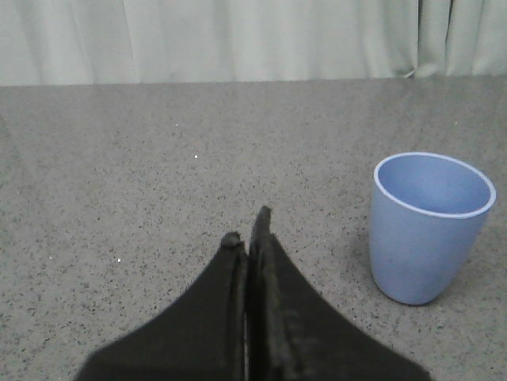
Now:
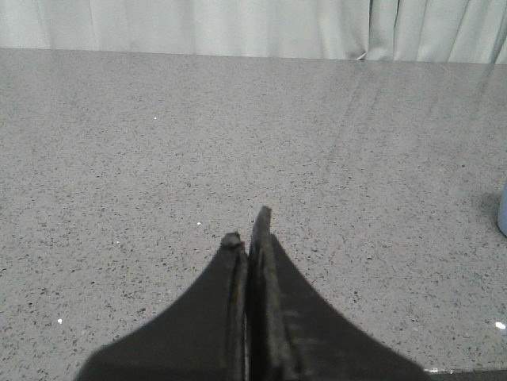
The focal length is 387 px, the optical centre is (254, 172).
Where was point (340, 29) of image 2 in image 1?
[385, 47]
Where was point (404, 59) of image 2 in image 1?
[458, 74]
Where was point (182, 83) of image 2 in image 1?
[222, 115]
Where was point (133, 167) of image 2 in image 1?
[175, 214]
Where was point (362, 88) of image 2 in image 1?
[413, 110]
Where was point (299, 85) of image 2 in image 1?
[344, 110]
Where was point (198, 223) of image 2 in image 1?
hidden
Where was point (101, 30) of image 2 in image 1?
[142, 63]
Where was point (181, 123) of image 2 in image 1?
[222, 161]
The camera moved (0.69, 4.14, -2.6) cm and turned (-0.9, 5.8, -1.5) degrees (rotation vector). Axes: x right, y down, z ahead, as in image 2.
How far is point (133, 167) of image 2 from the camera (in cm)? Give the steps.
Match in image 1: (175, 214)
Lens distortion: small
With the camera's turn undone = (175, 214) rotated by (0.9, -5.8, 1.5) degrees = (132, 206)
Parallax in y = 206 − 167 = 39 px
Pixels from centre = 206 − 172 = 34 px
Depth = (focal length × move down − pixels from centre × move ahead) / parallax = (387 × 4.14 − 34 × (-2.6)) / 39 = (1602.18 − (-88.4)) / 39 = 1690.58 / 39 = 43.3 cm
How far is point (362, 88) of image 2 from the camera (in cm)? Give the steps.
Match in image 1: (413, 110)
Lens distortion: small
With the camera's turn undone = (413, 110) rotated by (0.9, -5.8, 1.5) degrees = (371, 110)
Parallax in y = 110 − 88 = 22 px
Pixels from centre = 110 − 172 = -62 px
Depth = (focal length × move down − pixels from centre × move ahead) / parallax = (387 × 4.14 − (-62) × (-2.6)) / 22 = (1602.18 − 161.2) / 22 = 1440.98 / 22 = 65.5 cm
